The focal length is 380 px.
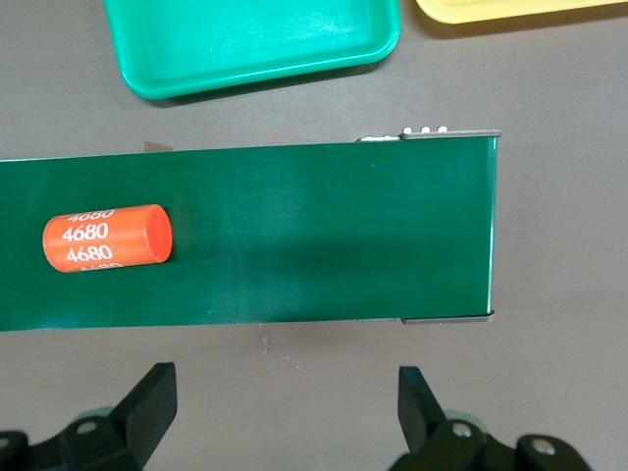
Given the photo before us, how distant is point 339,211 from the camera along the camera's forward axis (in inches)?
12.10

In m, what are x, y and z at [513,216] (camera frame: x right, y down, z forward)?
(0.196, -0.021, 0.376)

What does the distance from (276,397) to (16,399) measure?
0.971 ft

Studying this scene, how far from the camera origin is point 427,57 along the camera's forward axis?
0.351 metres

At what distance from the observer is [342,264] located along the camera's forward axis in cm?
31.4

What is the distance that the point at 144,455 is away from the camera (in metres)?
0.122

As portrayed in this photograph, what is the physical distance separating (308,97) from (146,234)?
19.4cm

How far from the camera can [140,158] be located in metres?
0.303

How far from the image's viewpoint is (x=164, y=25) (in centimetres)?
35.1

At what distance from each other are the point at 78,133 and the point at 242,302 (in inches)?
9.44

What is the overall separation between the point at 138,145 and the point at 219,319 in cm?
19.2

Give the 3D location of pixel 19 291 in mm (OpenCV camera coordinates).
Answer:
(-258, 48, 326)

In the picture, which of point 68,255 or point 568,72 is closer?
point 68,255

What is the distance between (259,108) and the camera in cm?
36.4

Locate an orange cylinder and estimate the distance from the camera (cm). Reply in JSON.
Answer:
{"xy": [108, 237], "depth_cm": 28.1}

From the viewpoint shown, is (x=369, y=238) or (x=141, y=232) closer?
(x=141, y=232)

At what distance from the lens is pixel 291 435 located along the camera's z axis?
0.427 meters

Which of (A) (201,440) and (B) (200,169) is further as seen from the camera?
(A) (201,440)
